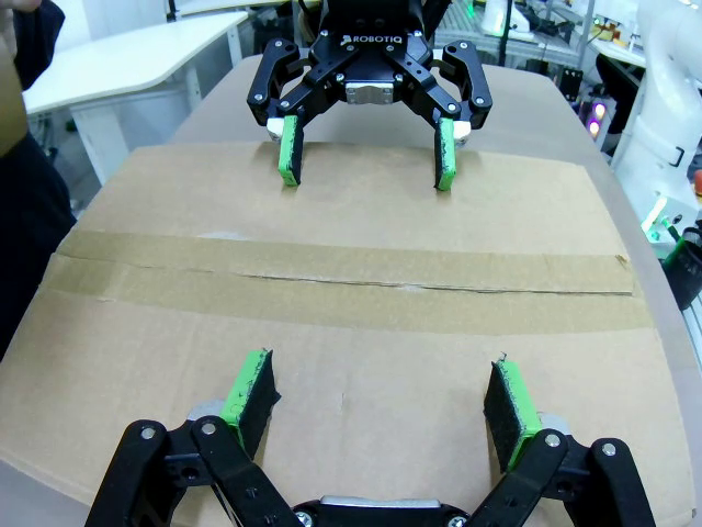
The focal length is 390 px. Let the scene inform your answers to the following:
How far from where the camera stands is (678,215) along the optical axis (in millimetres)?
535

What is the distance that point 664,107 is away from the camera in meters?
0.437

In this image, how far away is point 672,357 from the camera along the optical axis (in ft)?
0.830

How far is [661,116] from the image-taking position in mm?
451

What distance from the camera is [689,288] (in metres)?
0.446

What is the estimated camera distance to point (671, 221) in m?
0.547

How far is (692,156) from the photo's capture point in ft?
1.486
